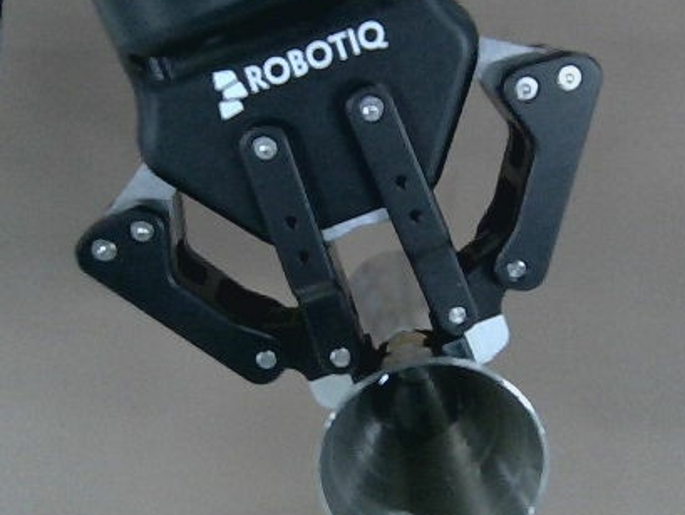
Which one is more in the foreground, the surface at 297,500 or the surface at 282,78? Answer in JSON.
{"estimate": "surface at 282,78"}
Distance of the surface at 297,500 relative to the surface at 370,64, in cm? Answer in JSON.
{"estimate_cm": 24.7}
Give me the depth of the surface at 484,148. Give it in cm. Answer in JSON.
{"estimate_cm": 37.4}
